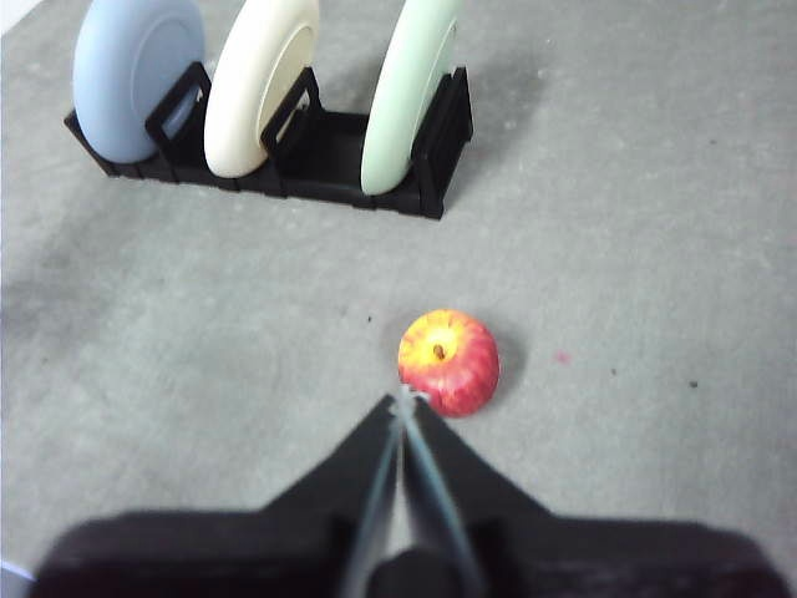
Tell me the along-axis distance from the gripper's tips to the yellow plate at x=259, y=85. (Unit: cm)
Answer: Around 36.4cm to go.
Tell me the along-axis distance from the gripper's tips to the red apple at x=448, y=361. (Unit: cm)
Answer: Around 21.6cm to go.
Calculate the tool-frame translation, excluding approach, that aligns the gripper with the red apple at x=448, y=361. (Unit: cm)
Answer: Shift 2.7cm to the right and 10.2cm down.
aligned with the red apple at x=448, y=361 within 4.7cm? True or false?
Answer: false
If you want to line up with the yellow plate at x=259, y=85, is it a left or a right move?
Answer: That's left.
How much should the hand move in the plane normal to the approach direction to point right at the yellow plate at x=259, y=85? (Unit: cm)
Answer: You'd move 11.7cm to the left and 6.7cm up.
